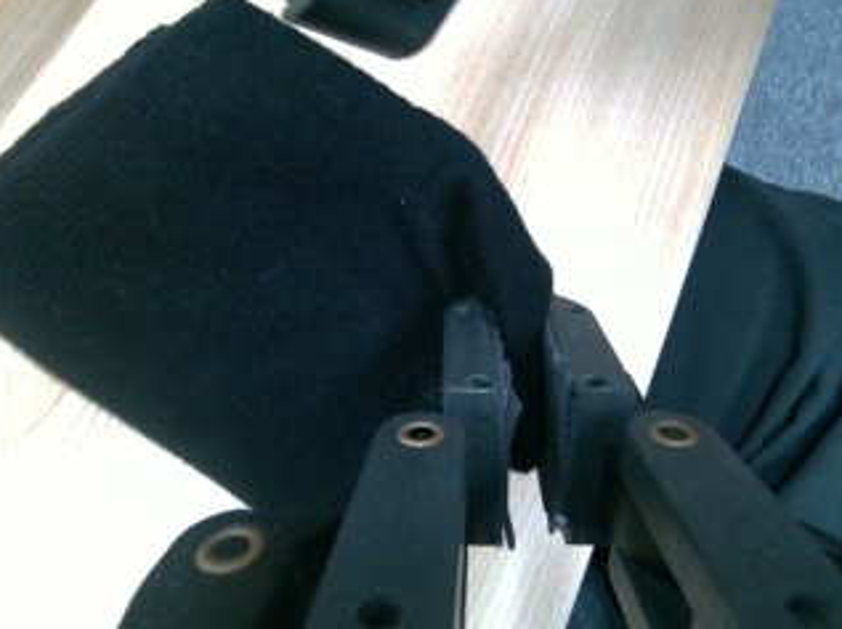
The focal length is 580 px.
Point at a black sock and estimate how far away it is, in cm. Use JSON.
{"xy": [237, 282], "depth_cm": 8.1}
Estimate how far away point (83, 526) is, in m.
0.125
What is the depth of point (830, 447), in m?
0.196
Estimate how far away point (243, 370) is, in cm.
8.4
